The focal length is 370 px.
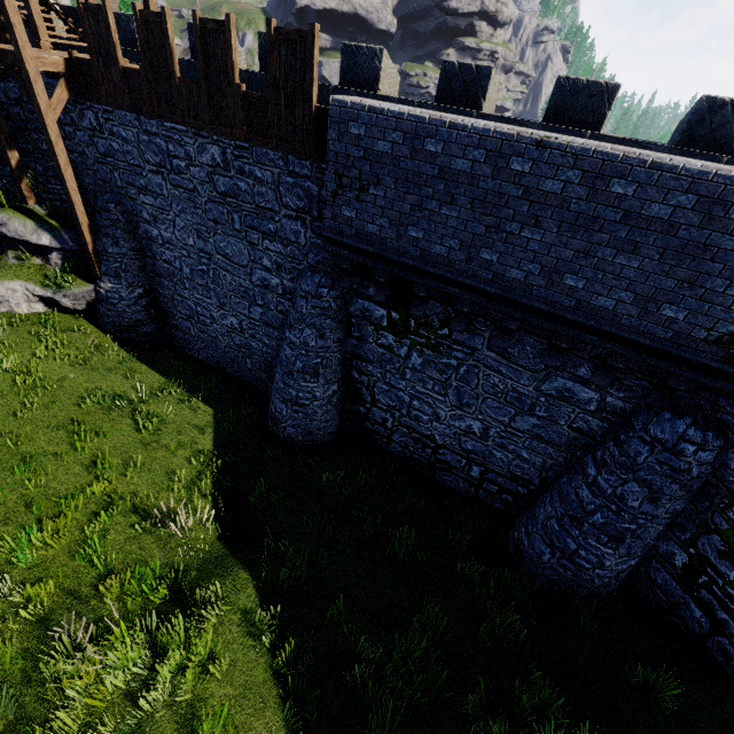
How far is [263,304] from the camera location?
37.0 feet

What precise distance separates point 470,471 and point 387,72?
11.4 meters

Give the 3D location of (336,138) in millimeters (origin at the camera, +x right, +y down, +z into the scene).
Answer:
(-593, -4461, 7156)

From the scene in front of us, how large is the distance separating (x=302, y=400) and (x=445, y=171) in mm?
6734

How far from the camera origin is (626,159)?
5.24 metres

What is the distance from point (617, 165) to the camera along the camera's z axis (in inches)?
209

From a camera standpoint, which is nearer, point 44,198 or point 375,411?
point 375,411

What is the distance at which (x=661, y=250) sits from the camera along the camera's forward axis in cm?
554

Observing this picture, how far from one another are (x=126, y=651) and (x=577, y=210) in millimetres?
10080

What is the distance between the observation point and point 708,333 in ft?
18.9

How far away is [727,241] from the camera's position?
5.13m

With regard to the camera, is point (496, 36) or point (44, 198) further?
point (496, 36)

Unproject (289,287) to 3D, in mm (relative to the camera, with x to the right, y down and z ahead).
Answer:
(-2188, -2253, 10375)

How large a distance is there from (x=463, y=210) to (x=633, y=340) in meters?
3.69

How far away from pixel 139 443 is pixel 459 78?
504 inches

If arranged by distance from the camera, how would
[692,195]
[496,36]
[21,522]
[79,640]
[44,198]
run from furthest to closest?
1. [496,36]
2. [44,198]
3. [21,522]
4. [79,640]
5. [692,195]

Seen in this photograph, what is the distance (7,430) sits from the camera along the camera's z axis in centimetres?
898

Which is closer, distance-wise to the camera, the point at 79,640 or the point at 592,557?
the point at 79,640

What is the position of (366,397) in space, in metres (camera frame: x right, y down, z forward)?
(-0.02, 0.92, 11.08)

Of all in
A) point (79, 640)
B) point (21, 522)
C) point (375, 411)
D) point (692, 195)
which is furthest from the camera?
point (375, 411)

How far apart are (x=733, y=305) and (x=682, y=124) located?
17.3 ft

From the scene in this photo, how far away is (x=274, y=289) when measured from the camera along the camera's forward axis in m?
10.7

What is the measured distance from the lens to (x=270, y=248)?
10016mm
